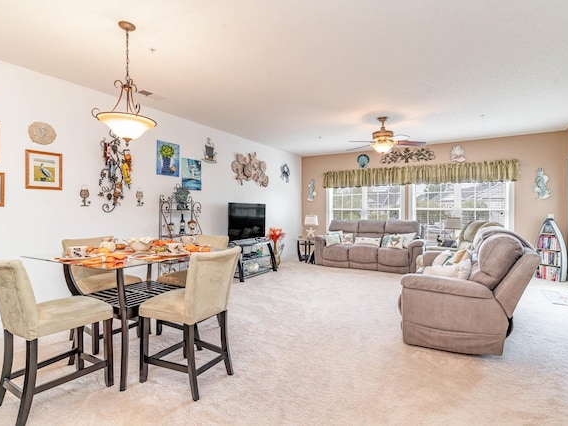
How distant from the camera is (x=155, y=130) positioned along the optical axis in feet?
15.4

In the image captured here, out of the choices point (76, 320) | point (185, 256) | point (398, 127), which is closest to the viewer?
point (76, 320)

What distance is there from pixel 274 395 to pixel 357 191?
6334mm

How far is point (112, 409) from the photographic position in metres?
2.01

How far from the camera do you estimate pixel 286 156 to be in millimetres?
7895

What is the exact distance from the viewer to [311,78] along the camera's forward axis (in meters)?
3.51

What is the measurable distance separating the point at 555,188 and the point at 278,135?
509 cm

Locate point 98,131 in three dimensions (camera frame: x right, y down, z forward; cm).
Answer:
(-223, -98, 401)

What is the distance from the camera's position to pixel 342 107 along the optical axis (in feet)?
14.7

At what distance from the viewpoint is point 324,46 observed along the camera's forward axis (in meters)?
2.83

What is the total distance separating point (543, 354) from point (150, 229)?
15.1 feet

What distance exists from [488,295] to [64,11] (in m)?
3.87

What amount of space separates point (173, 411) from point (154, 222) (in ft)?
10.4

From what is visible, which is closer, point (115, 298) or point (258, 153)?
point (115, 298)

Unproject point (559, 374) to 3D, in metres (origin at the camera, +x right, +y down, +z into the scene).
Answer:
(2.03, 1.19, 2.38)

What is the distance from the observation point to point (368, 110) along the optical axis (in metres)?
4.59

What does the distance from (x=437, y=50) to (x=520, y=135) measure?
442cm

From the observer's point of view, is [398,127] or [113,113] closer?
[113,113]

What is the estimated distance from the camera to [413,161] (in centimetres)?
712

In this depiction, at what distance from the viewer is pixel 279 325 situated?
3441 mm

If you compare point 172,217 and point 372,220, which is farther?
point 372,220

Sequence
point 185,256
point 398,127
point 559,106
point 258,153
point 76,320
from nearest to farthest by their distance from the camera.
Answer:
point 76,320
point 185,256
point 559,106
point 398,127
point 258,153

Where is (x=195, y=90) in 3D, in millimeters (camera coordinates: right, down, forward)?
(-1046, -1450, 3917)
